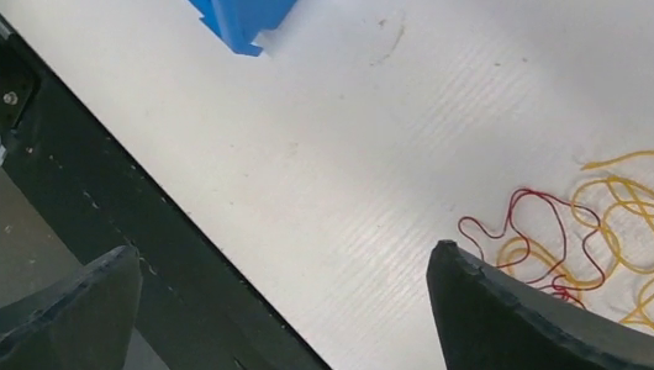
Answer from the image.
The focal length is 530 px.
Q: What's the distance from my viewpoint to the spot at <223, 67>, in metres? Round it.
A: 0.44
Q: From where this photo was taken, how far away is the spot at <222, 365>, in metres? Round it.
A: 0.48
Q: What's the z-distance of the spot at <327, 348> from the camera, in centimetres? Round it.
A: 44
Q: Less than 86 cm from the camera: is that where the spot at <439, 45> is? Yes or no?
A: Yes.
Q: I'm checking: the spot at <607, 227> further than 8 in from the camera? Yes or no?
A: Yes.
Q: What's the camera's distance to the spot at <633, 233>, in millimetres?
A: 350
